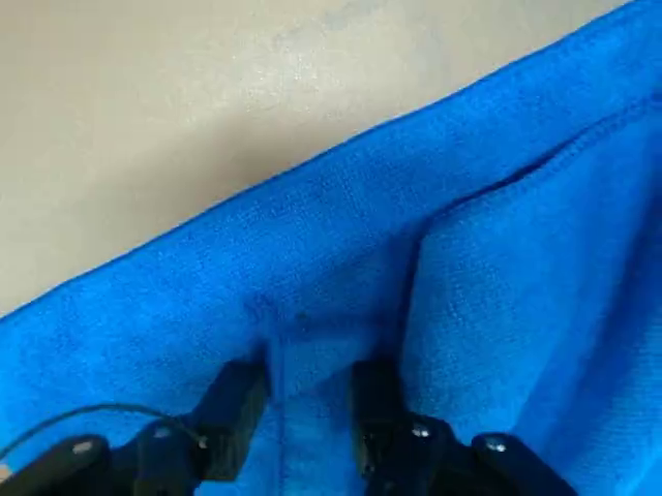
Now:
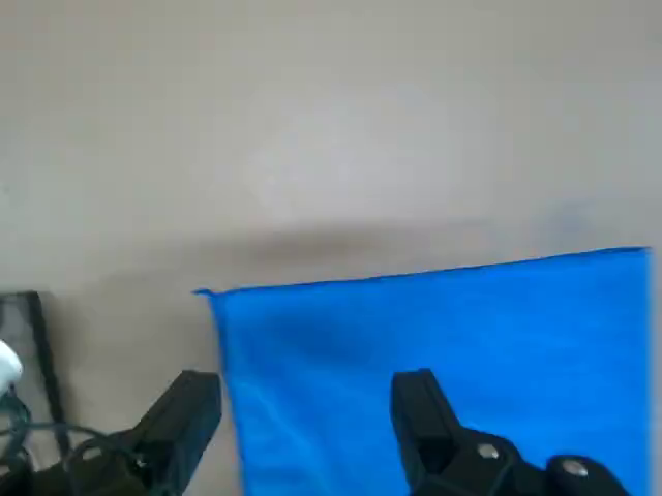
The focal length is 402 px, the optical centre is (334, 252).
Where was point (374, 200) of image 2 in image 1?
[76, 46]
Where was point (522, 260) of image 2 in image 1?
[485, 73]
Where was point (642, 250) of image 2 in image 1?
out of view
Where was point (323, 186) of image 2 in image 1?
out of view
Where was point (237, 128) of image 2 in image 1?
out of view
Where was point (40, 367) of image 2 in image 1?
out of view
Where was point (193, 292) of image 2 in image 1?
out of view
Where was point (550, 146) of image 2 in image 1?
out of view
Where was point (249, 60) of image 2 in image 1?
out of view
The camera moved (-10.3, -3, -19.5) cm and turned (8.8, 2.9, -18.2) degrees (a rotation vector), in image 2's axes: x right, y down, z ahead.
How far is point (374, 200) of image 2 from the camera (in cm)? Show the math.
Match in image 1: (76, 46)
Lens distortion: small
With the camera's turn undone = (76, 46) rotated by (-8.8, -2.9, 18.2) degrees = (133, 45)
Shift in x = 133 − 374 = -241 px
Pixels from centre = 133 − 334 = -201 px
Depth = (focal length × move right − pixels from centre × move ahead) / shift = (402 × (-10.3) − (-201) × (-19.5)) / (-241) = (-4140.6 − 3919.5) / (-241) = -8060.1 / (-241) = 33.4 cm
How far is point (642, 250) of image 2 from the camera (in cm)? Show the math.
Match in image 1: out of view, so can't triangulate
Estimated depth ≈ 33.9 cm
